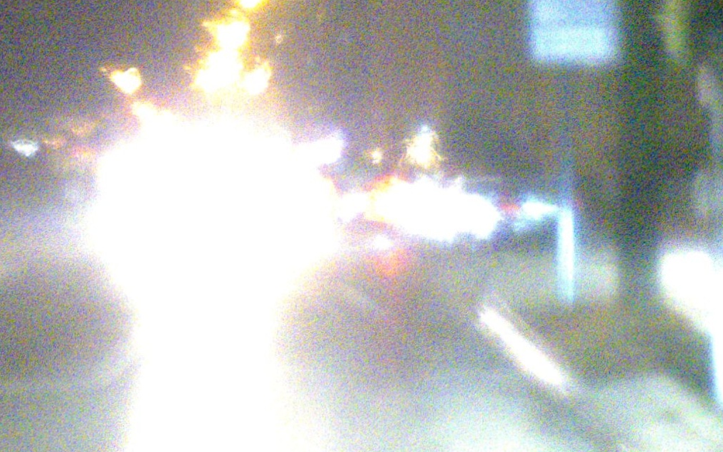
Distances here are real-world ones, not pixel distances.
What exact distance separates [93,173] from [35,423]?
56.3 metres

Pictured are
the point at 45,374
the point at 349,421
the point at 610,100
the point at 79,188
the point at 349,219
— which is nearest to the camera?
the point at 349,421

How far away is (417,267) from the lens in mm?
25316

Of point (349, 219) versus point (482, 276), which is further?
point (349, 219)

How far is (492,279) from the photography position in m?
25.4

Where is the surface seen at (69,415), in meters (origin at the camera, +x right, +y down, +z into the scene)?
(-1.82, 1.17, 15.17)

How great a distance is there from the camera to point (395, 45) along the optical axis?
2525cm

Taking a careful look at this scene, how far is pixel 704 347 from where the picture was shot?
711 inches

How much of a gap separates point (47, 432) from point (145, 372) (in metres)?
3.71

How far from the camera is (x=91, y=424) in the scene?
15751mm

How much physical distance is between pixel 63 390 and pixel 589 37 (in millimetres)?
9553

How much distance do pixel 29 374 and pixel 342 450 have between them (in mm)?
5419

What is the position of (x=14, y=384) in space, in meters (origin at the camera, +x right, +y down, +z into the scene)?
(-2.48, 1.12, 17.38)

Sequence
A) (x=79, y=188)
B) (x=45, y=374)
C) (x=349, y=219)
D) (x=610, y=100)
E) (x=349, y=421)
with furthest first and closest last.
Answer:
(x=79, y=188), (x=349, y=219), (x=610, y=100), (x=45, y=374), (x=349, y=421)

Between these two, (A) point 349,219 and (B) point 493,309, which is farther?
(A) point 349,219

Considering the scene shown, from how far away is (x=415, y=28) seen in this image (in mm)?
25330

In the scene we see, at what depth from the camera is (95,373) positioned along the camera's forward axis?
1836cm

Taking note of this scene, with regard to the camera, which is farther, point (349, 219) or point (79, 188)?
point (79, 188)

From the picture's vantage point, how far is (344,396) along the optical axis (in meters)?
16.6

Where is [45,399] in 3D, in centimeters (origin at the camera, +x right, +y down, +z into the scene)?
(-213, 116, 1645)

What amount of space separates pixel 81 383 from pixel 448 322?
8358mm

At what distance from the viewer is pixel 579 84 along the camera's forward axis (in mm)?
25207

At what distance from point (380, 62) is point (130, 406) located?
9.55 m
